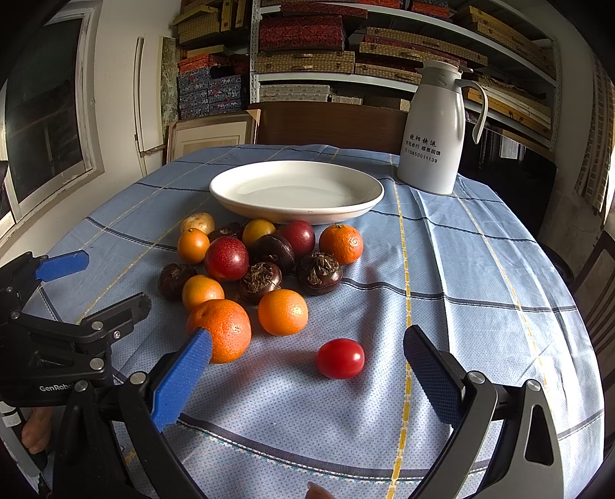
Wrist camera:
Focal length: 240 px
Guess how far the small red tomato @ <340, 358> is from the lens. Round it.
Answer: Around 14 cm.
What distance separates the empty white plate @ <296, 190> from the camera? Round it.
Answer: 38 cm, roughly.
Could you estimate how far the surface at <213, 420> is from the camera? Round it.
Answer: 12 cm.
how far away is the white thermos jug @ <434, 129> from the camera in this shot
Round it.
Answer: Close to 36 cm.
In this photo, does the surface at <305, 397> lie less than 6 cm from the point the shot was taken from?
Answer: no
